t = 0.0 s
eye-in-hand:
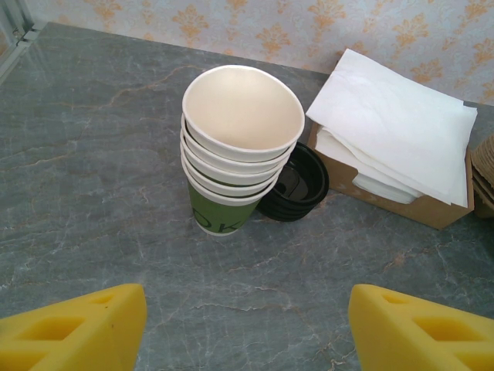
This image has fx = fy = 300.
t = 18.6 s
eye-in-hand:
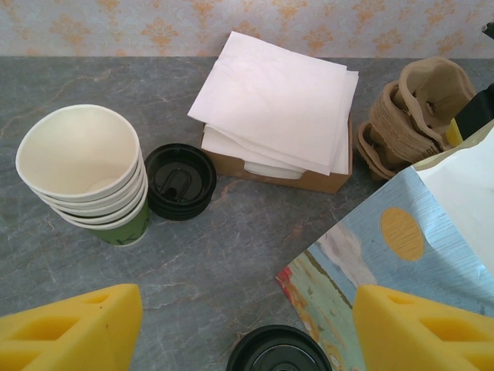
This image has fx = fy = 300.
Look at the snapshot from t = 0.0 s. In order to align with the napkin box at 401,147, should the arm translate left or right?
right
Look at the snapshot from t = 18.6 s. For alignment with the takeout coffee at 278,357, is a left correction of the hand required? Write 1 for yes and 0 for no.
0
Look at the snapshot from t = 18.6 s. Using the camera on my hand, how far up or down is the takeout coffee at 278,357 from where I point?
down 14.9 cm
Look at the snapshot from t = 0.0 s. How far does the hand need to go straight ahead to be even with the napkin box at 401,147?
about 30.9 cm
